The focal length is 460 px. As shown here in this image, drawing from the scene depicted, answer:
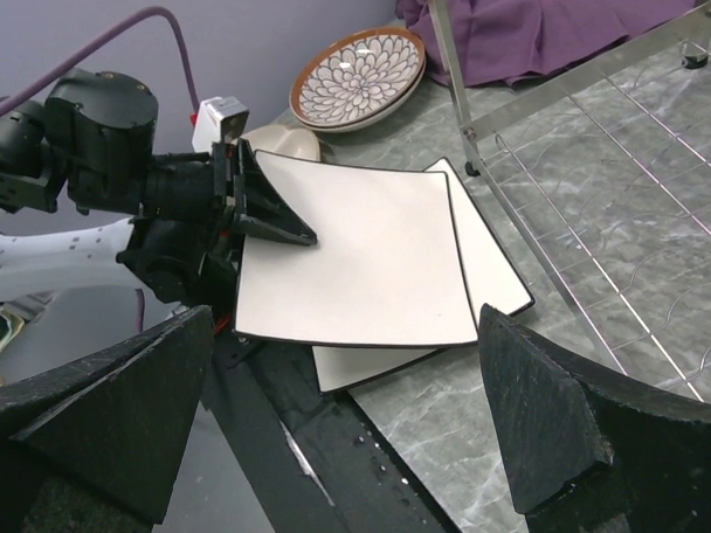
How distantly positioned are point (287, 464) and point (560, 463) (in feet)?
1.26

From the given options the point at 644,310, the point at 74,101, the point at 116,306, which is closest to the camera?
the point at 74,101

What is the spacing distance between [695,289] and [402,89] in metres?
0.40

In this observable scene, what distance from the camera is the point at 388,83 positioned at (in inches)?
25.71

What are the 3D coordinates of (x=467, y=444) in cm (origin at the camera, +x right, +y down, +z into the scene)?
(9.3, 14.8, 38.0)

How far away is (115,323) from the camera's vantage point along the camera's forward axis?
0.63 m

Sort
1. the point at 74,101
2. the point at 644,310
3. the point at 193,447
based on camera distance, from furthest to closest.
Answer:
the point at 193,447, the point at 644,310, the point at 74,101

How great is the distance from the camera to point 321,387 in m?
0.43

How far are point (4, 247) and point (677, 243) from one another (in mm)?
667

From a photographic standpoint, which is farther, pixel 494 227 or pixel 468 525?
pixel 494 227

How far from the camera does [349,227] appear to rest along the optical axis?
462 mm

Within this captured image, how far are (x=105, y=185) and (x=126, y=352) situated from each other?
1.003 feet

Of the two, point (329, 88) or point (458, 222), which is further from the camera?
point (329, 88)

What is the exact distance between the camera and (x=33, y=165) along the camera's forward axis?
0.34m

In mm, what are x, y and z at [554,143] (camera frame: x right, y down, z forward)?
(224, -139, 510)

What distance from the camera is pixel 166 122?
70.9 centimetres

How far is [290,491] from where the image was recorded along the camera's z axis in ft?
1.35

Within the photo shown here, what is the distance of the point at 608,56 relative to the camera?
45.7 cm

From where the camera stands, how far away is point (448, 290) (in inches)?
17.14

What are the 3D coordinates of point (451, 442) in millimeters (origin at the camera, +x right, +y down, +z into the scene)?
(81, 148, 386)

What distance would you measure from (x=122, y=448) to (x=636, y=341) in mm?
393

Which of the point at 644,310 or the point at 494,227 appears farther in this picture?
the point at 494,227

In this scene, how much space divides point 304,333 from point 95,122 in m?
0.22
